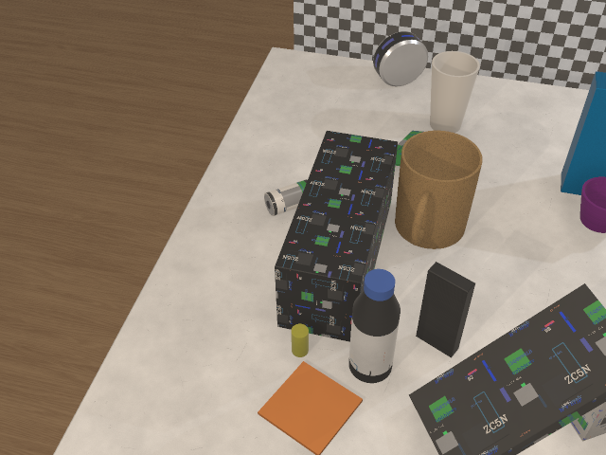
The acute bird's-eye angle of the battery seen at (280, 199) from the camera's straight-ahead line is 64°.
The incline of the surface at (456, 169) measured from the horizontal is 89°.
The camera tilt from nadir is 45°.
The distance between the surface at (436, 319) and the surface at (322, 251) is 146 mm.
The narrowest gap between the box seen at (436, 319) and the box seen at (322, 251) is 65 mm.
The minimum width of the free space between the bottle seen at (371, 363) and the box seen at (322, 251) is 8 mm.
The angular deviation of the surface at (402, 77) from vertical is 0°.
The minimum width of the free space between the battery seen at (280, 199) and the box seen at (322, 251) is 6 mm.
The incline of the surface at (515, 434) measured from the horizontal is 32°.
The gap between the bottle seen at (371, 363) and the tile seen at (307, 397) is 20 mm.
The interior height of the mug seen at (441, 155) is 113 mm.
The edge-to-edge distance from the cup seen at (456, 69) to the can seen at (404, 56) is 82 mm.
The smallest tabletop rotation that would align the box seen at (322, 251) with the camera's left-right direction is 75°.
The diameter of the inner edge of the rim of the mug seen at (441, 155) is 91 mm.
